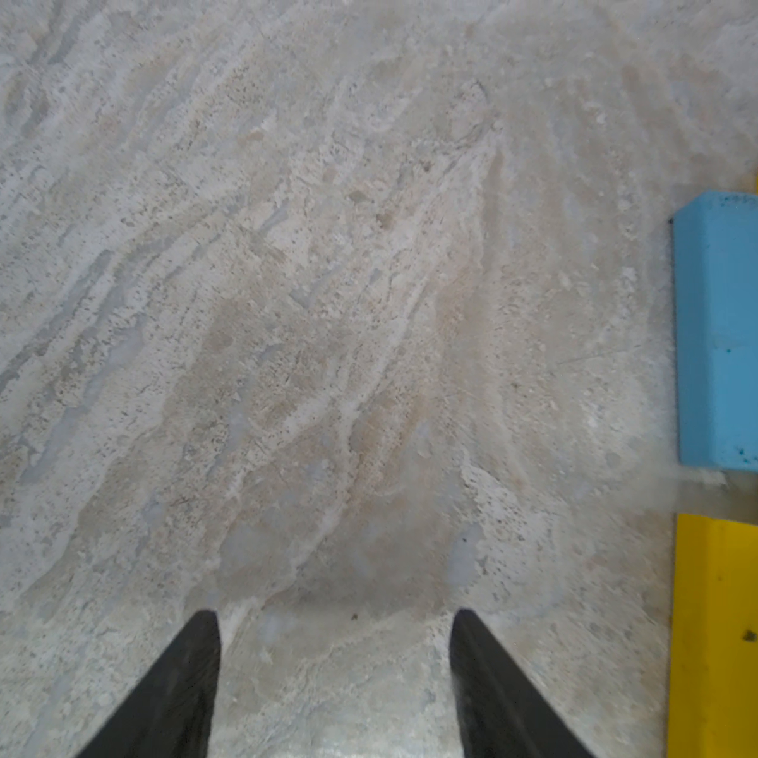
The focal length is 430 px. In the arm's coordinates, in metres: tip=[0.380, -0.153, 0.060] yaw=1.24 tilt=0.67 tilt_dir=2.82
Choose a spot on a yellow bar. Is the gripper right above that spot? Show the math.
Yellow bar: at (742, 580)
Spot straight below the gripper: (338, 578)
Error right in the image: about 0.119 m
Error up in the image: about 0.002 m
Image right, in the arm's axes = (cos(yaw), sin(yaw)) = (cos(1.24), sin(1.24)) = (0.325, 0.946)
Image up, in the arm's axes = (-sin(yaw), cos(yaw)) = (-0.946, 0.325)
Move = error right * image right + error up * image up = 0.119 * (0.325, 0.946) + 0.002 * (-0.946, 0.325) = (0.037, 0.113) m
Goal = tip + move = (0.380, -0.153) + (0.037, 0.113) = (0.417, -0.040) m
Distance to move = sqrt(0.037^2 + 0.113^2) = 0.119 m
Lined up (within 0.02 m)? 0.119 >= 0.02, so no
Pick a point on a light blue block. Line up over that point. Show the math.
Light blue block: at (733, 275)
Spot straight below the gripper: (338, 578)
Error right in the image: about 0.131 m
Error up in the image: about 0.090 m
Image right, in the arm's axes = (cos(yaw), sin(yaw)) = (cos(1.24), sin(1.24)) = (0.325, 0.946)
Image up, in the arm's axes = (-sin(yaw), cos(yaw)) = (-0.946, 0.325)
Move = error right * image right + error up * image up = 0.131 * (0.325, 0.946) + 0.090 * (-0.946, 0.325) = (-0.043, 0.153) m
Goal = tip + move = (0.380, -0.153) + (-0.043, 0.153) = (0.337, 0.000) m
Distance to move = sqrt((-0.043)^2 + 0.153^2) = 0.159 m
Lined up already (within 0.02 m)? 0.159 >= 0.02, so no
